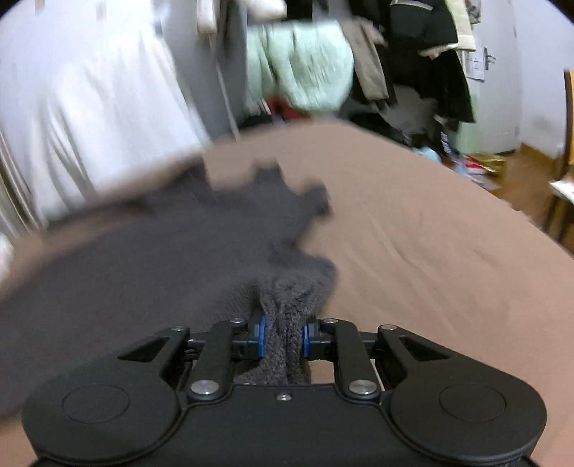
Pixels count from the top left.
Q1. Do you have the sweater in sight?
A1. Yes

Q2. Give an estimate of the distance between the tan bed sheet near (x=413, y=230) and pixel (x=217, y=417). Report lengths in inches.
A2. 10.3 inches

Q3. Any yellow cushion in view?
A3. No

